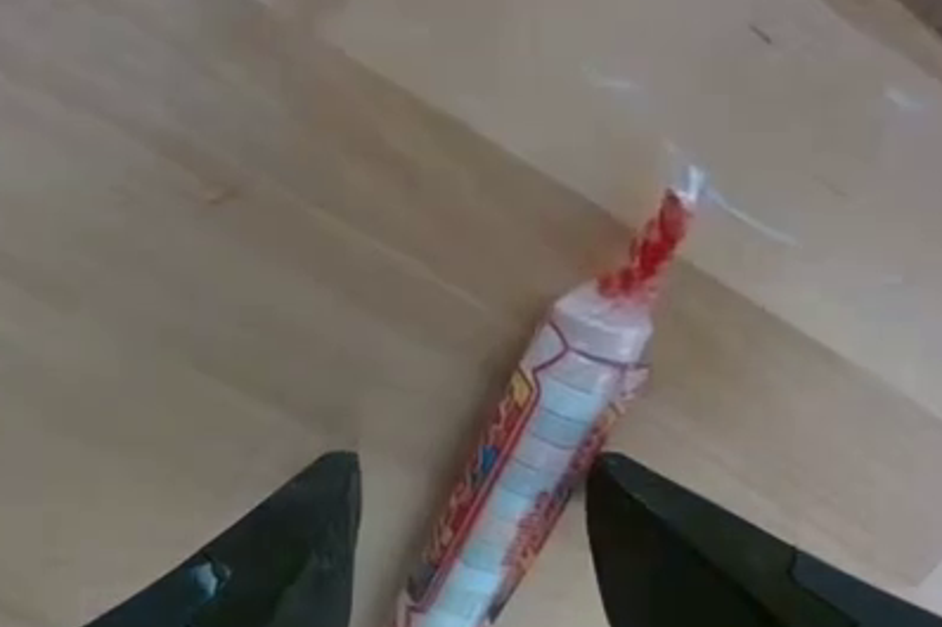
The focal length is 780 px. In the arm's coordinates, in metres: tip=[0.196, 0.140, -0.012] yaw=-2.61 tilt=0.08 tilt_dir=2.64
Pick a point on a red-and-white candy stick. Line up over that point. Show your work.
Red-and-white candy stick: pixel (519, 500)
Going straight down, the gripper lands at: (491, 496)
Gap right in the image ≈ 0.002 m
Gap up in the image ≈ 0.003 m
Image right, in the arm's axes = (cos(yaw), sin(yaw)) = (cos(-2.61), sin(-2.61)) = (-0.862, -0.507)
Image up, in the arm's axes = (-sin(yaw), cos(yaw)) = (0.507, -0.862)
Move = gap right × image right + gap up × image up = 0.002 × (-0.862, -0.507) + 0.003 × (0.507, -0.862) = (0.000, -0.004) m
Target = tip + move = (0.196, 0.140) + (0.000, -0.004) = (0.196, 0.136) m
Length of the move = √(0.000² + (-0.004)²) = 0.004 m
Lined up to begin with (within 0.02 m)? 0.004 < 0.02, so yes
